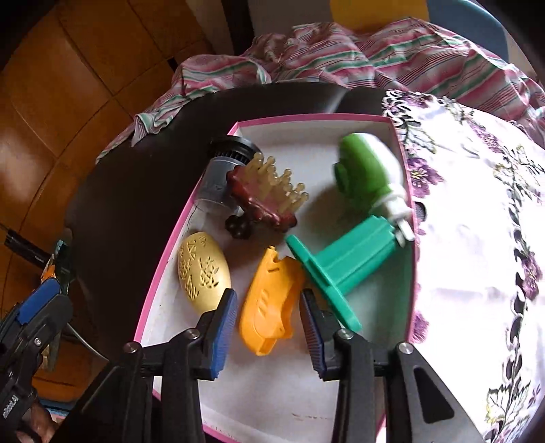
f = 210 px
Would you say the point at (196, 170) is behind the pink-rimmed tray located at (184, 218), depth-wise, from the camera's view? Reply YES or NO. YES
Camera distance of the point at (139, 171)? 35.6 cm
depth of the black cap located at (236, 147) 17.5 cm
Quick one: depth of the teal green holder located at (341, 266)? 11.2 cm
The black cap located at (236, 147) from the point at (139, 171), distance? 30.3 cm
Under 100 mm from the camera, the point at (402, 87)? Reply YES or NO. NO
